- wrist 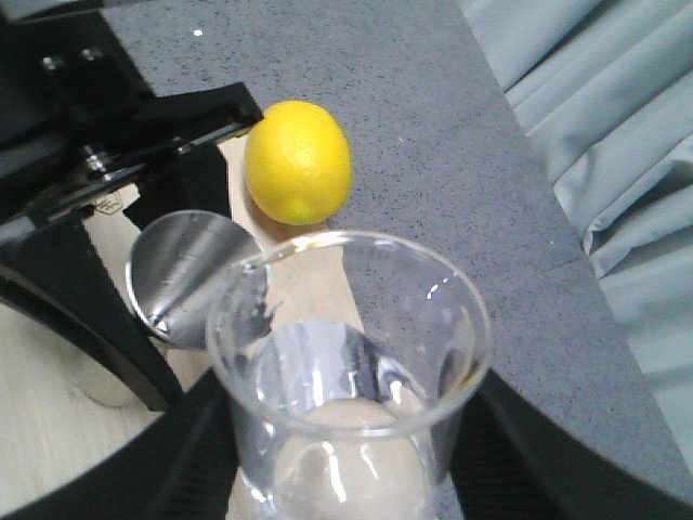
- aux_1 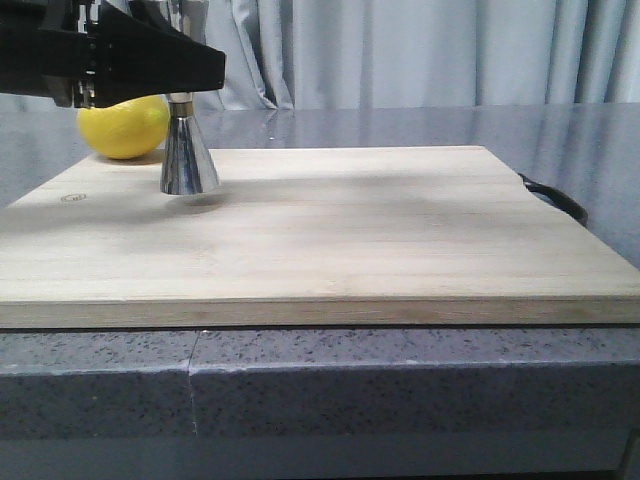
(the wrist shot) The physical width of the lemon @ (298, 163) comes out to 6.3 cm.
